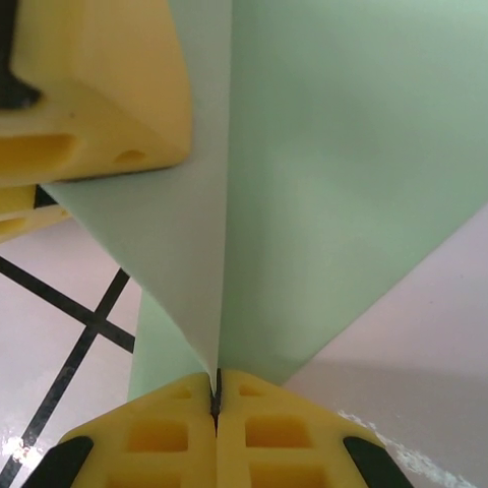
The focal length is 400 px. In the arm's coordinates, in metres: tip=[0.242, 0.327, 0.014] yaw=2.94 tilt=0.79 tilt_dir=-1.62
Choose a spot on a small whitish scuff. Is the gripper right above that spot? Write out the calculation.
Small whitish scuff: pixel (413, 462)
Going straight down, the gripper lands at: (220, 395)
Error right in the picture ≈ 0.043 m
Error up in the picture ≈ -0.015 m
Picture right, in the arm's axes = (cos(yaw), sin(yaw)) = (cos(2.94), sin(2.94)) = (-0.980, 0.200)
Picture up, in the arm's axes = (-sin(yaw), cos(yaw)) = (-0.200, -0.980)
Move = error right × picture right + error up × picture up = 0.043 × (-0.980, 0.200) + (-0.015) × (-0.200, -0.980) = (-0.039, 0.023) m
Goal = tip + move = (0.242, 0.327) + (-0.039, 0.023) = (0.203, 0.350) m
Length of the move = √((-0.039)² + 0.023²) = 0.045 m
Lined up (within 0.02 m)? 0.045 ≥ 0.02, so no
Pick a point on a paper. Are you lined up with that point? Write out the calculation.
Paper: pixel (378, 127)
Going straight down, the gripper lands at: (220, 395)
Error right in the picture ≈ 0.045 m
Error up in the picture ≈ 0.067 m
Picture right, in the arm's axes = (cos(yaw), sin(yaw)) = (cos(2.94), sin(2.94)) = (-0.980, 0.200)
Picture up, in the arm's axes = (-sin(yaw), cos(yaw)) = (-0.200, -0.980)
Move = error right × picture right + error up × picture up = 0.045 × (-0.980, 0.200) + 0.067 × (-0.200, -0.980) = (-0.058, -0.057) m
Goal = tip + move = (0.242, 0.327) + (-0.058, -0.057) = (0.184, 0.270) m
Length of the move = √((-0.058)² + (-0.057)²) = 0.081 m
Lined up (within 0.02 m)? 0.081 ≥ 0.02, so no
